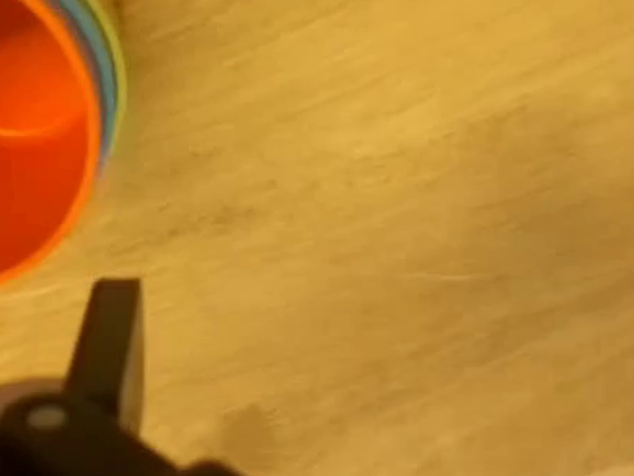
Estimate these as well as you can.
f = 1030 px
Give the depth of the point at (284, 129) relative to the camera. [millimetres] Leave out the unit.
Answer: 351
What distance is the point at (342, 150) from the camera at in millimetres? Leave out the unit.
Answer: 355
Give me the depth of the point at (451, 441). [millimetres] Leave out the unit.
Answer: 404
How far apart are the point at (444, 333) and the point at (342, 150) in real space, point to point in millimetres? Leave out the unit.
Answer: 81
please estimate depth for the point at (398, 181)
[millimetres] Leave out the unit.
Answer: 362
